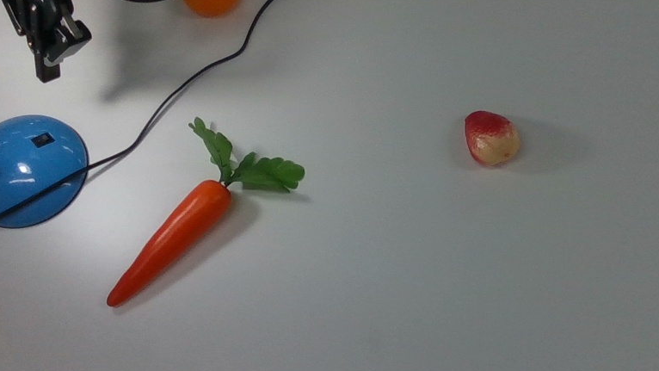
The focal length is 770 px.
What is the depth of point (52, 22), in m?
0.767
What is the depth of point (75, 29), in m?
0.768
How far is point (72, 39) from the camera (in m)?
0.763
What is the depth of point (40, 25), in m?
0.774
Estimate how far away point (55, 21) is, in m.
0.763
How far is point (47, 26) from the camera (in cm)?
77.5
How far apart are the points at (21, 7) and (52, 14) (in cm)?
4.3
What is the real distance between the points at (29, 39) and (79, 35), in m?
0.079
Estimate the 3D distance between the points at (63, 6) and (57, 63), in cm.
8.9
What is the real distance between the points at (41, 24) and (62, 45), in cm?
3.1
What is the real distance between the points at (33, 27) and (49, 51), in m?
0.028
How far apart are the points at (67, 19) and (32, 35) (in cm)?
5.5
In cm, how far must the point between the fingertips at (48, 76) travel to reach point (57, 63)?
2.9
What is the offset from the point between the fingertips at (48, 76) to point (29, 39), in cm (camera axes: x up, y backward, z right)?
3.5, 3.9, -0.1
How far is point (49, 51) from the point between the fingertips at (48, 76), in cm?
6.2
